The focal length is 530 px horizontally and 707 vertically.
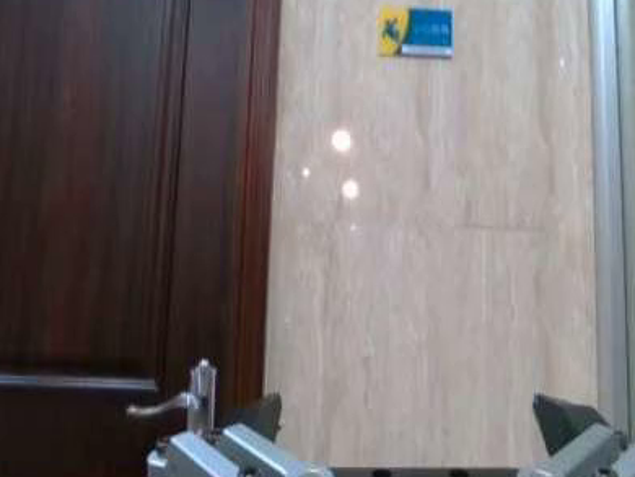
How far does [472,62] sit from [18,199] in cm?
78.6

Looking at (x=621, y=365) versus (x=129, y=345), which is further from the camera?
(x=129, y=345)

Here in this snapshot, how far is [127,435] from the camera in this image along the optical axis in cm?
90.7

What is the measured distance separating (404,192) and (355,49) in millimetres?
192

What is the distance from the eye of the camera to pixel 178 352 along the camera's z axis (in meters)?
0.917

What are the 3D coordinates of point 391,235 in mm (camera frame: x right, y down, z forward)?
(116, -5, 806)

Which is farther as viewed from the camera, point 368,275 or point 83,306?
point 83,306

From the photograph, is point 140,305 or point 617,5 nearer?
point 617,5

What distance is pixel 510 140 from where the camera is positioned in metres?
0.803

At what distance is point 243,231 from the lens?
0.816 metres

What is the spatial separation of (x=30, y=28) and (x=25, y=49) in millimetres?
31

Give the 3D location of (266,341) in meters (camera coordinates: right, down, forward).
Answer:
(-0.072, 0.113, 0.805)

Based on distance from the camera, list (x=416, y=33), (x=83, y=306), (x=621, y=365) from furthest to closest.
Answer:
(x=83, y=306) > (x=416, y=33) > (x=621, y=365)

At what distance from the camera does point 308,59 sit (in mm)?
854

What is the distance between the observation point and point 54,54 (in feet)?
3.273

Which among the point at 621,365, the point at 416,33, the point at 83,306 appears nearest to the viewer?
the point at 621,365

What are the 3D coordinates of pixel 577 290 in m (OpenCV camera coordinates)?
(0.389, 0.058, 0.752)

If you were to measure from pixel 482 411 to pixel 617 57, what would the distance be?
47.0cm

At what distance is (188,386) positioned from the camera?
0.909 metres

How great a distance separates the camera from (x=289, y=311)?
809 mm

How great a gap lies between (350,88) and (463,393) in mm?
391

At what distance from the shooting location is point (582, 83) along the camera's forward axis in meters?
0.799

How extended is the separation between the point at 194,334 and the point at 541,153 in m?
0.605
